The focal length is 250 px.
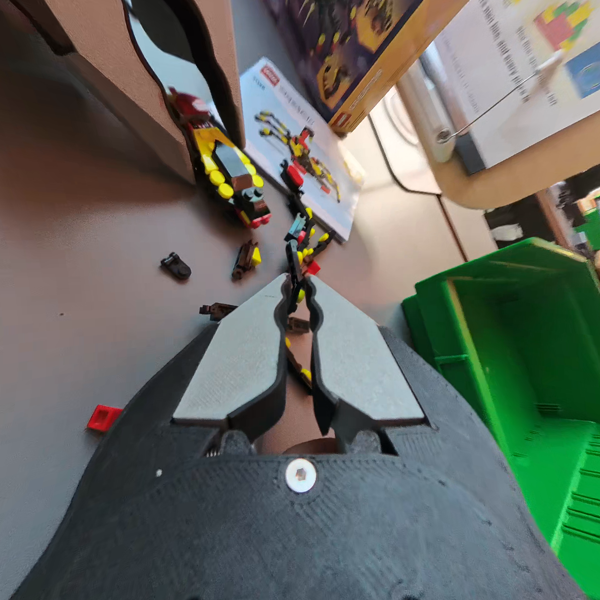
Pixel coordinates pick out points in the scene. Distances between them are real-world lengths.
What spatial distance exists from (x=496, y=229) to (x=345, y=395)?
1899mm

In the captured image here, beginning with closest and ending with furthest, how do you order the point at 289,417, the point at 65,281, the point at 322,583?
the point at 322,583 < the point at 65,281 < the point at 289,417

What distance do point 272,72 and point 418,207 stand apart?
216 millimetres

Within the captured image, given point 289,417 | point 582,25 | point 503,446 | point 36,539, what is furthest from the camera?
point 582,25

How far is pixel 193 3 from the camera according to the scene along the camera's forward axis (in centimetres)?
10.6

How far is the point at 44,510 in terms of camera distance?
0.279 ft

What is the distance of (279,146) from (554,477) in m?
0.38

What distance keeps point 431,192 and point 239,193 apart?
0.31m

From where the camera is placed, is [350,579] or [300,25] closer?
[350,579]

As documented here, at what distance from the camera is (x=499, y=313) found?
37.5cm

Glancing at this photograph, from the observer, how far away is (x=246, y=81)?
19.2cm

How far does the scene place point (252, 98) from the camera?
0.19 metres

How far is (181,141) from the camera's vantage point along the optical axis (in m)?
0.12

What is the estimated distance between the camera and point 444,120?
0.22 metres

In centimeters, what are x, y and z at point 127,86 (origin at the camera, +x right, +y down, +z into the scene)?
(-6.8, -8.4, 10.0)

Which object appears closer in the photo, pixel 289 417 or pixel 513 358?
pixel 289 417

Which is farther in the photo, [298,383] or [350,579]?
[298,383]

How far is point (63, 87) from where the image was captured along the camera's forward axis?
0.12 meters

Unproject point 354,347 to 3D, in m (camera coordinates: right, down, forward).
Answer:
(0.019, 0.016, 0.086)

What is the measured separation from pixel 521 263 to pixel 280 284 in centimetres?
21.9

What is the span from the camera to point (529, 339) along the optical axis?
0.37 metres

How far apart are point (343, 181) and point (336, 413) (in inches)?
8.72

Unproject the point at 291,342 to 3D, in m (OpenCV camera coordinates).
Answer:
(-0.005, 0.027, 0.160)
